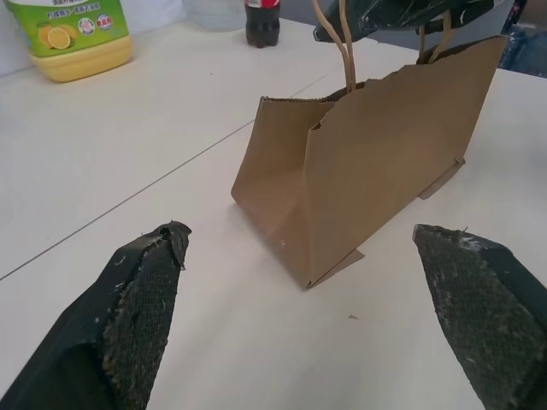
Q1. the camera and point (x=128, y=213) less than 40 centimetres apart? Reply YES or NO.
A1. YES.

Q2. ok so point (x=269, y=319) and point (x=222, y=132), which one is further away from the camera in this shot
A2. Point (x=222, y=132).

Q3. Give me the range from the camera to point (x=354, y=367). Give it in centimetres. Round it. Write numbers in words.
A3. Twenty centimetres.

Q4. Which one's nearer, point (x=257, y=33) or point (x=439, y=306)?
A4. Point (x=439, y=306).

